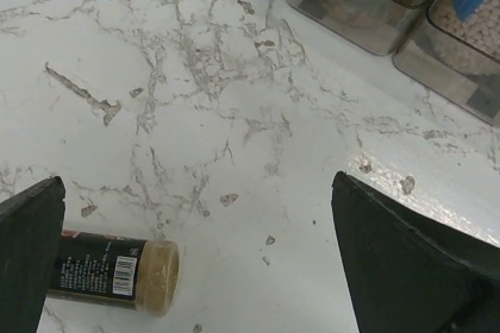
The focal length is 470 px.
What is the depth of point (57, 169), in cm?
29.3
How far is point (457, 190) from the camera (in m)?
0.27
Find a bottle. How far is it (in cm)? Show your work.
Pixel: (106, 270)
Edge pixels: (109, 303), (121, 238)
Span in pixels = sqrt((121 - 109)^2 + (303 - 238)^2) = 66 px
Physical span: about 3.3 cm
Depth = focal length * physical span / span in pixels = 470 * 3.3 / 66 = 23.5 cm
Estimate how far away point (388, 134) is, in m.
0.28
